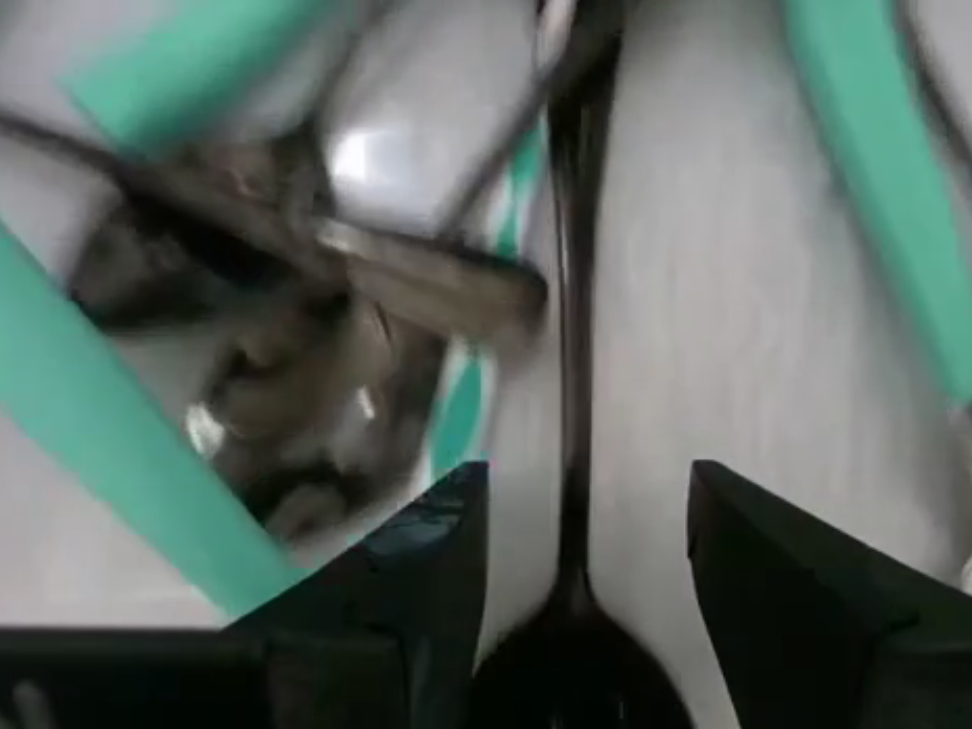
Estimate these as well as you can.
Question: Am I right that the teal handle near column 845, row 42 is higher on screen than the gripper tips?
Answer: yes

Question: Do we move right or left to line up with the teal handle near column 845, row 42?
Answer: right

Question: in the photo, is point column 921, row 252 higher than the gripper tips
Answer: yes

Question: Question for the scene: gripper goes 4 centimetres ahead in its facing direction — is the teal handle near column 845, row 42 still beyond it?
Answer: yes

